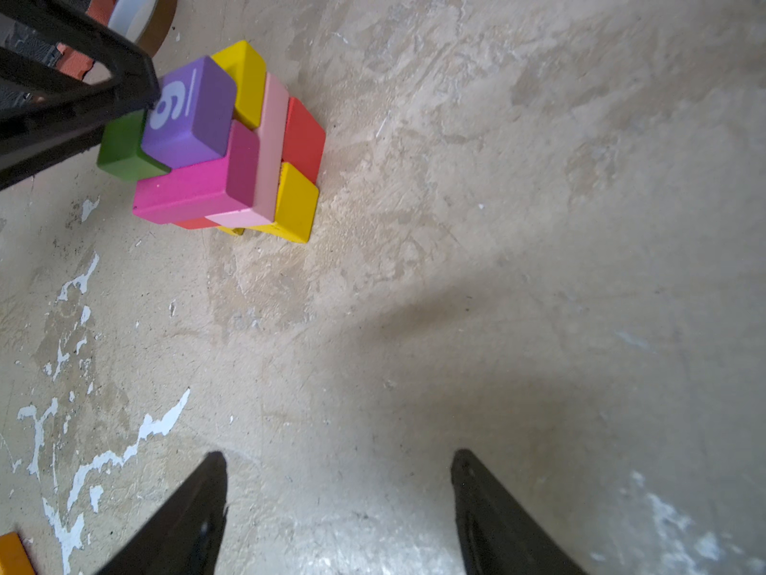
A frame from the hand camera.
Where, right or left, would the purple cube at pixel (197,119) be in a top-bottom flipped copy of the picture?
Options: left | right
left
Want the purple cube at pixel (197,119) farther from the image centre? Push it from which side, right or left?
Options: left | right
right
